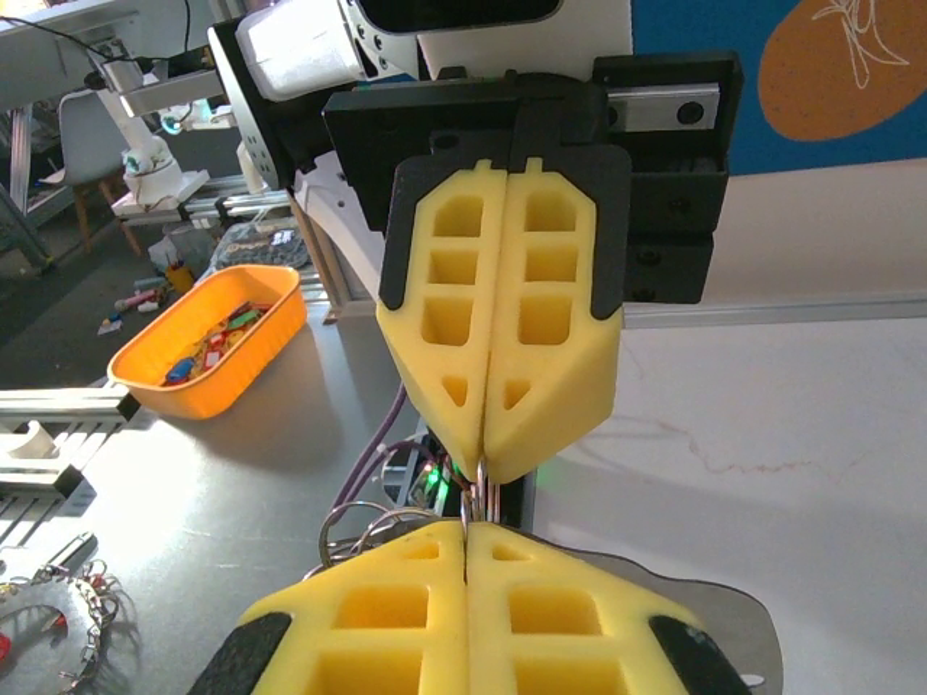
Prompt: Exceeds 7 in in width: the orange bin @ (139, 365)?
Response: Yes.

Prompt: Depth reading at the orange bin @ (139, 365)? Roughly is fine.
Response: 28 in.

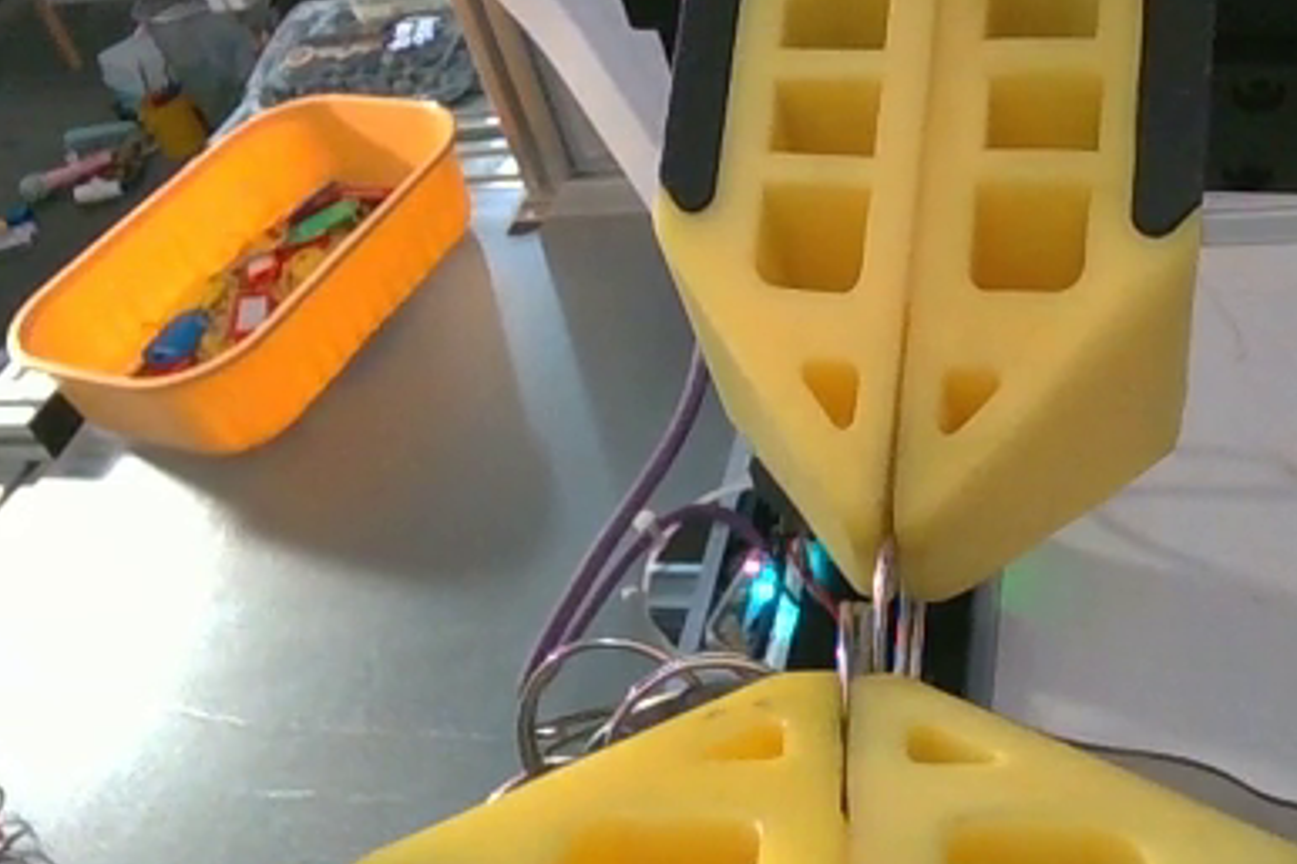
Prompt: Exceeds 20 in in width: the orange tray @ (89, 321)?
Response: No.

Prompt: Depth reading at the orange tray @ (89, 321)? Roughly is fine.
Response: 28 in.

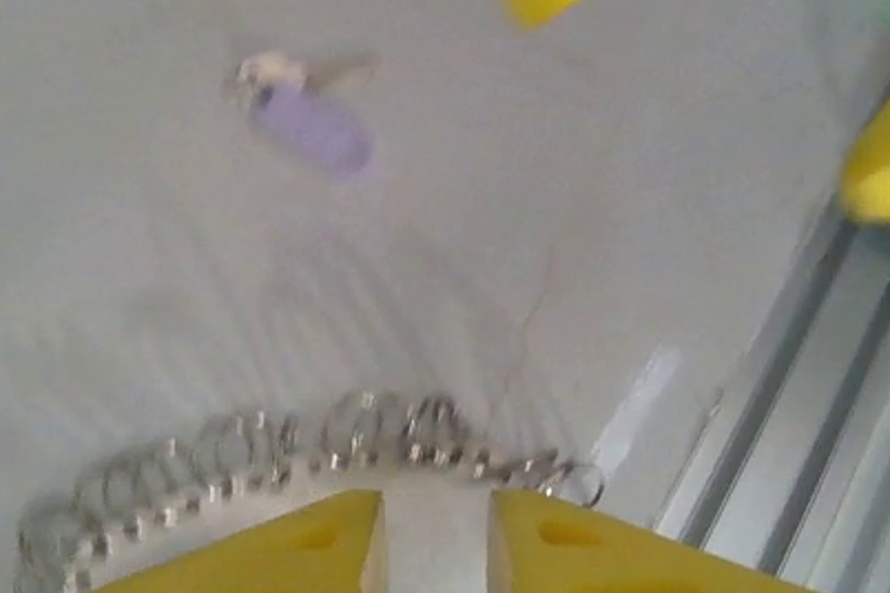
Prompt: Depth reading at the lilac key @ (317, 127)? Roughly is fine.
Response: 13 in.

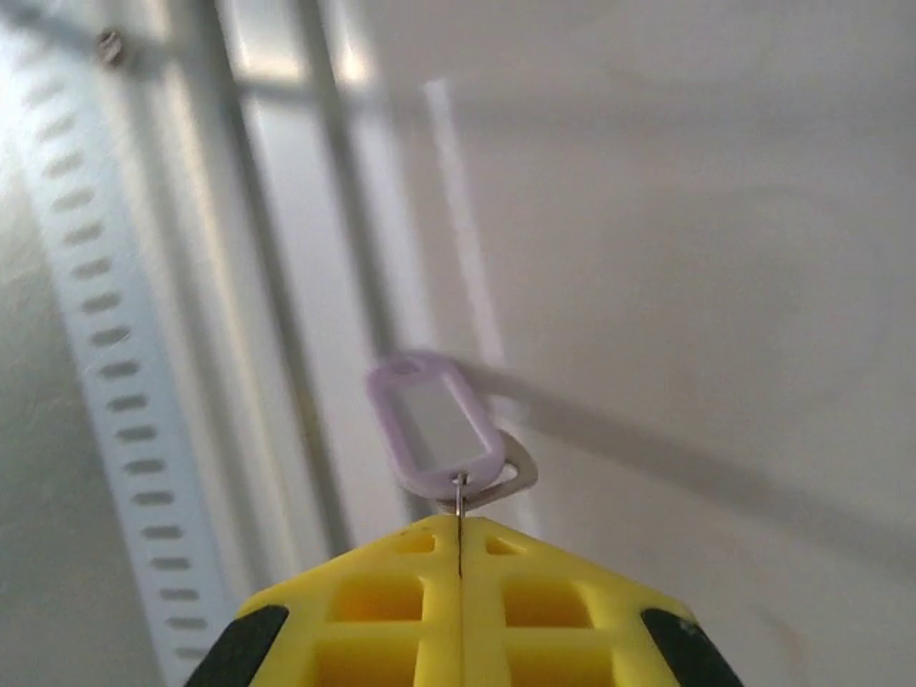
Prompt: Depth reading at the lilac key @ (444, 437)? Roughly is fine.
Response: 5 in.

